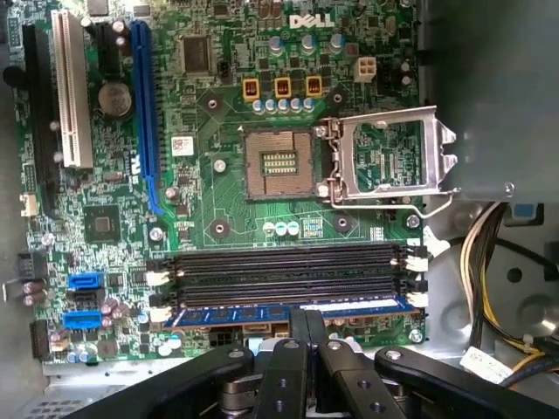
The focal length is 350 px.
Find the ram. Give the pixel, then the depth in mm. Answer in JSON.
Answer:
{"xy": [237, 315], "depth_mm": 190}

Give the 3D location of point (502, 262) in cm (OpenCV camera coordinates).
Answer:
(14.5, 3.2, 22.3)

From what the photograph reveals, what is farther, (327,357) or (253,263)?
(253,263)

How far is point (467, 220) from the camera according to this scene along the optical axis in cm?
21.8

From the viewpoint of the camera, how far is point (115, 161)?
20.8 centimetres

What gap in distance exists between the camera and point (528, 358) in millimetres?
185

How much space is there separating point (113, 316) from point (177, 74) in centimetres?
15.3

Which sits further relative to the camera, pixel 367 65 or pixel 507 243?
pixel 507 243

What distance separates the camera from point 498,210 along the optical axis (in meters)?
0.198

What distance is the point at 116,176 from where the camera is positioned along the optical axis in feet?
0.679

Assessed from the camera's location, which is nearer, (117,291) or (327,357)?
(327,357)

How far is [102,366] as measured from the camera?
225 millimetres

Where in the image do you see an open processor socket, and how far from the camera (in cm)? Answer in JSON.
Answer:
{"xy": [279, 167], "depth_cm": 20.8}

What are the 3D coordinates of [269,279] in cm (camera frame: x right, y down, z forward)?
(-0.6, 4.0, 20.9)

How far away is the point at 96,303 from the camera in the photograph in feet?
0.696

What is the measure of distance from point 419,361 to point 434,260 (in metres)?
0.132

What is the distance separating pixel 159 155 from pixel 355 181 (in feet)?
0.388

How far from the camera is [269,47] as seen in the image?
0.203m

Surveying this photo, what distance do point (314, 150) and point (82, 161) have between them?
135 millimetres
